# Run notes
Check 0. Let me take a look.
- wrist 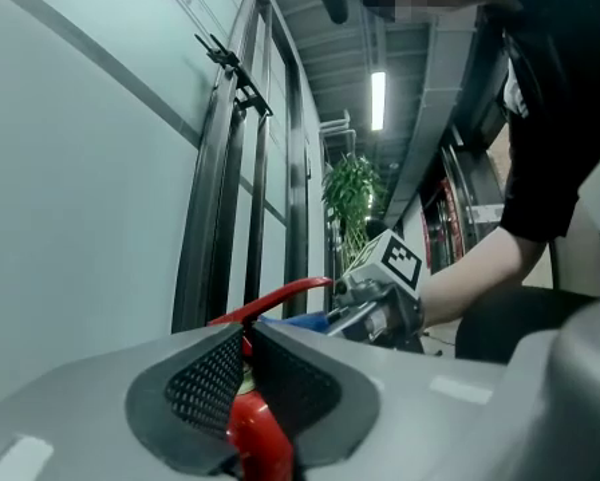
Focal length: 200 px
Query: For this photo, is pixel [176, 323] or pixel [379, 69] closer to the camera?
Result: pixel [176, 323]
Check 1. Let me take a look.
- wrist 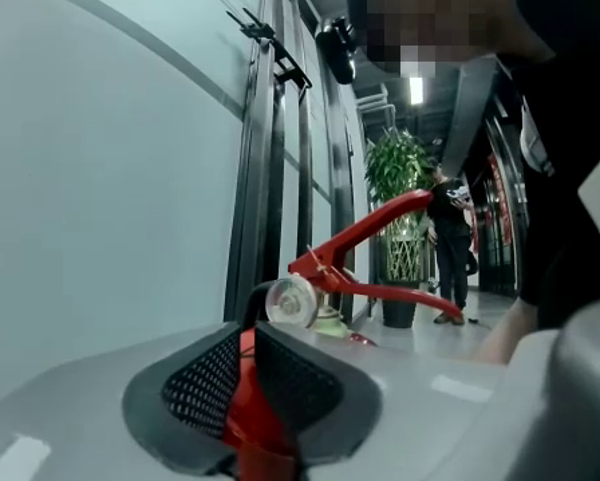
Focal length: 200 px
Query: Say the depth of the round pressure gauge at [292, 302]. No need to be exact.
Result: 13 centimeters
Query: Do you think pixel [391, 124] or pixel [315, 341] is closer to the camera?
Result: pixel [315, 341]
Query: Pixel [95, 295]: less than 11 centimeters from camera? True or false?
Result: false
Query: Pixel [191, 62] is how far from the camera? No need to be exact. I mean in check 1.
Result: 28 centimeters
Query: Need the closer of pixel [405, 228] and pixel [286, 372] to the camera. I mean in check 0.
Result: pixel [286, 372]
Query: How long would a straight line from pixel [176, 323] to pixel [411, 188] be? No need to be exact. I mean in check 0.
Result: 539 centimeters
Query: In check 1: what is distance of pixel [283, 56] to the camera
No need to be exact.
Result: 46 centimeters
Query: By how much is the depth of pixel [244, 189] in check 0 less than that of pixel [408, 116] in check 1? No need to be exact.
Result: 233 centimeters
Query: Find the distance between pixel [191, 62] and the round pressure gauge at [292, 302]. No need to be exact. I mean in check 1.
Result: 47 centimeters
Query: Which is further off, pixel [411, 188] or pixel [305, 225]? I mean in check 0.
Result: pixel [411, 188]
